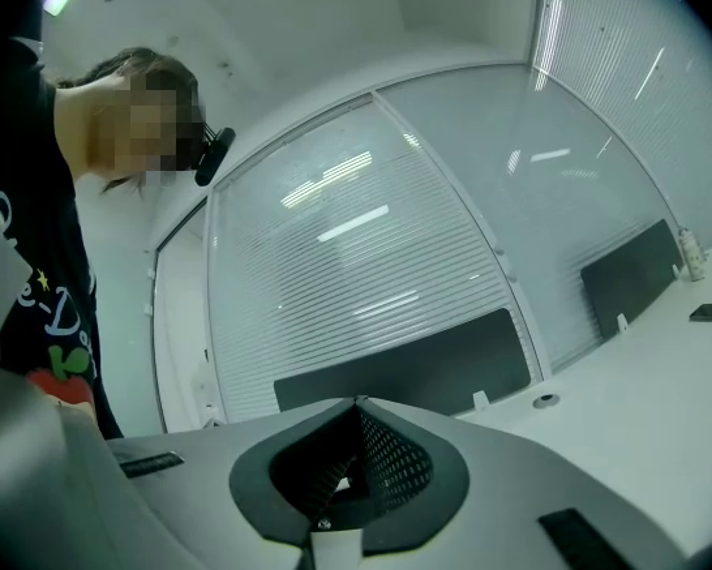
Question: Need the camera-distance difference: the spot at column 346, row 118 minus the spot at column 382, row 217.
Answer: 0.257 m.

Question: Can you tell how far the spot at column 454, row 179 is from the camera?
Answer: 0.634 m.

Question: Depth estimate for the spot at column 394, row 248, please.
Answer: 0.652 m.

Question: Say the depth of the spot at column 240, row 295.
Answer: 0.821 m.

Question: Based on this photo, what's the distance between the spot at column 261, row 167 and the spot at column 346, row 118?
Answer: 0.579 m.

